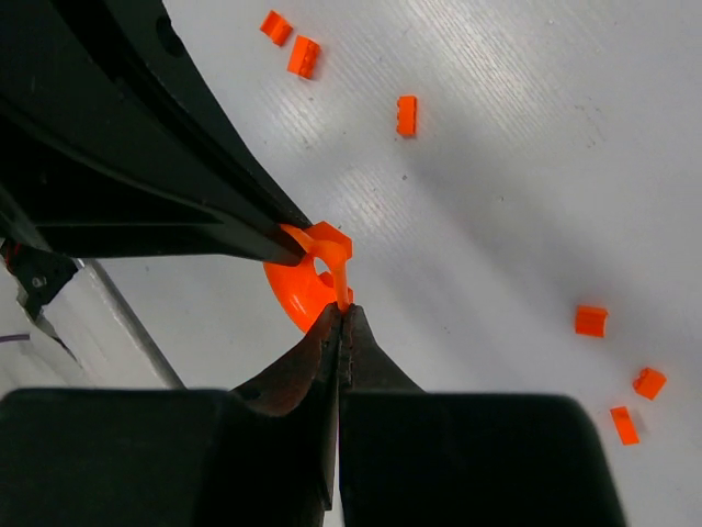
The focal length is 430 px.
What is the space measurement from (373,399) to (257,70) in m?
0.328

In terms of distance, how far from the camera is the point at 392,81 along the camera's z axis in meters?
0.282

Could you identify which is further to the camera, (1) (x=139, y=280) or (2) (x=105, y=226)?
(1) (x=139, y=280)

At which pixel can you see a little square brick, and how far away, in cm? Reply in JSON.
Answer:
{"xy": [407, 115], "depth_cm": 27.6}

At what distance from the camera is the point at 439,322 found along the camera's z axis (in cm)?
29.9

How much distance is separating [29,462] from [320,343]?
76 millimetres

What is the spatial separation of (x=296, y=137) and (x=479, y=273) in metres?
0.162

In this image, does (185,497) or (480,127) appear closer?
(185,497)

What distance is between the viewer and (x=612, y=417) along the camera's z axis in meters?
0.264

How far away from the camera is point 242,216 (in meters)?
0.127

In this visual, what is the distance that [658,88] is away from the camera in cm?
23.1

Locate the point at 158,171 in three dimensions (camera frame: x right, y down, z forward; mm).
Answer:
(-48, -21, 102)

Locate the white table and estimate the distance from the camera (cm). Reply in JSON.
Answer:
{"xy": [494, 198], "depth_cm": 27.2}

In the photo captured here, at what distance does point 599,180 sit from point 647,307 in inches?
3.17

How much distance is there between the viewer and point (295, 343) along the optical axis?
345mm

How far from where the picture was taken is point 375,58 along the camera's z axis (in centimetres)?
28.3

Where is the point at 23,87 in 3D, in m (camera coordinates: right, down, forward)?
(-0.056, -0.029, 0.072)

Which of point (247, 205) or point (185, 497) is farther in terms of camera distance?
point (247, 205)

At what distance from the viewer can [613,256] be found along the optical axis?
0.832ft
